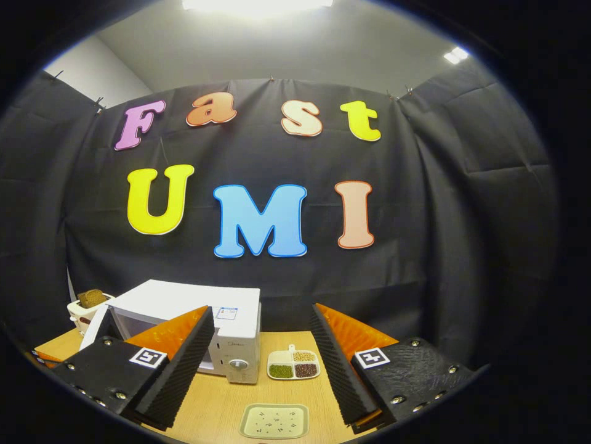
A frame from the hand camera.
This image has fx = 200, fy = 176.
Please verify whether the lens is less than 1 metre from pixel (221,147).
Yes
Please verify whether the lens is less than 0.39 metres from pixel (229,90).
No
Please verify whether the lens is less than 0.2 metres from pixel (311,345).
No
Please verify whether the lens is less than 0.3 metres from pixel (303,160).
No
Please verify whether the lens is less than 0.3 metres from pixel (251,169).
No
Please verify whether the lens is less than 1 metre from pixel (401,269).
Yes
